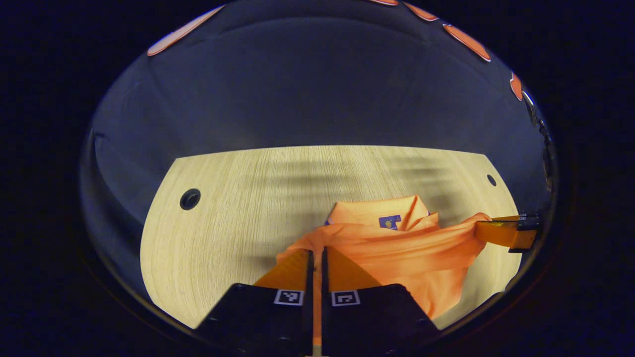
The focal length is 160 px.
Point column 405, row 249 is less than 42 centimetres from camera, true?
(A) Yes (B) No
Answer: (A) Yes
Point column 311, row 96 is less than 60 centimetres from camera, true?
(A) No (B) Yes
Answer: (B) Yes
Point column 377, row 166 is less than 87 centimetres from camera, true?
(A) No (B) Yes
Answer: (B) Yes
